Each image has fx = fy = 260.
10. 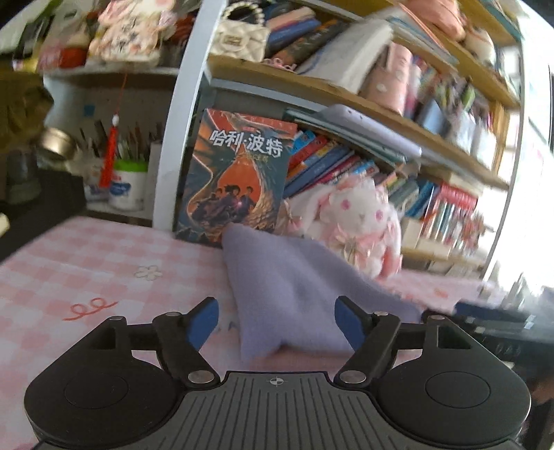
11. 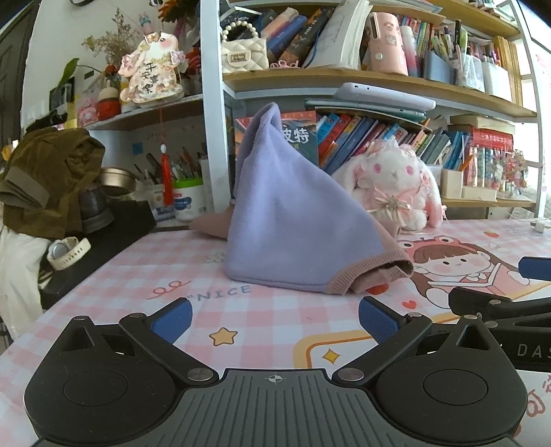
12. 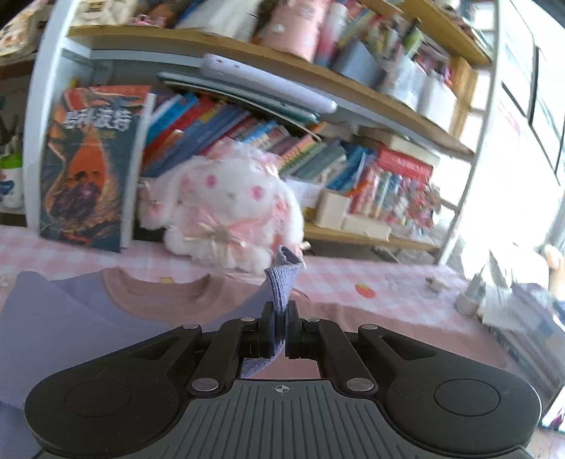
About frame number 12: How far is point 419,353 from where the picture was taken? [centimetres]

7.2 cm.

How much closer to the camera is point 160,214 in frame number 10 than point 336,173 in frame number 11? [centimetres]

7.3 cm.

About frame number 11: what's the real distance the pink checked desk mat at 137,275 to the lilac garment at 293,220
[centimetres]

24.4 cm.

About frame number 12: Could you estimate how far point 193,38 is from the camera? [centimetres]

28.0 cm.

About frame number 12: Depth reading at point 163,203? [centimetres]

34.2 cm.

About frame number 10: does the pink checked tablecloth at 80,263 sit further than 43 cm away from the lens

No.

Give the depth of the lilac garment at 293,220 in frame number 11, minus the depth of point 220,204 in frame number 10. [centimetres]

-7.2 cm.

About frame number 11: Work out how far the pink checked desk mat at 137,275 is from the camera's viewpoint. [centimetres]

34.6 cm.

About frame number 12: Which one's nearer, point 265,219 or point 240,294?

Point 240,294.

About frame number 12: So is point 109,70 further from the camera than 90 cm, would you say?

No.

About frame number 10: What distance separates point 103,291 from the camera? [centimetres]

23.4 cm.

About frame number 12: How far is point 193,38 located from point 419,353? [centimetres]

43.1 cm.

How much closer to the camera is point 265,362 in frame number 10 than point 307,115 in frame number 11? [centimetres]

27.1 cm.

